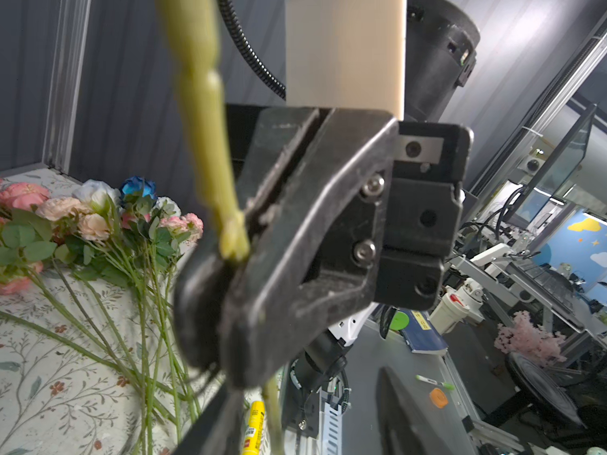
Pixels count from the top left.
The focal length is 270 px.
**Taking point (89, 453) as the closer one, how much farther is point (527, 45)?**
23.2 centimetres

**does point (515, 96) exceed 94 centimetres in distance from the camera
Return a boolean.**
False

**What depth would a depth sensor at the camera report for point (322, 160)?**
7.3 centimetres

